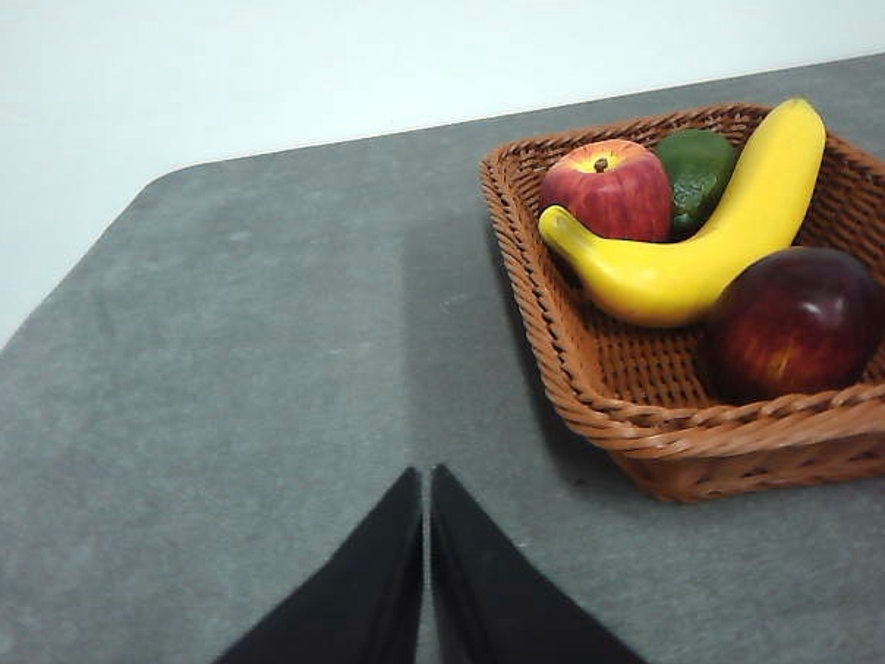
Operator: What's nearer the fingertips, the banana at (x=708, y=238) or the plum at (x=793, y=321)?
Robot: Measured against the banana at (x=708, y=238) and the plum at (x=793, y=321), the gripper tips sit closer to the plum.
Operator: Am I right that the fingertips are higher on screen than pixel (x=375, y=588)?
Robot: Yes.
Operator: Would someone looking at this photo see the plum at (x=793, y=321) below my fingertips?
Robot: No.
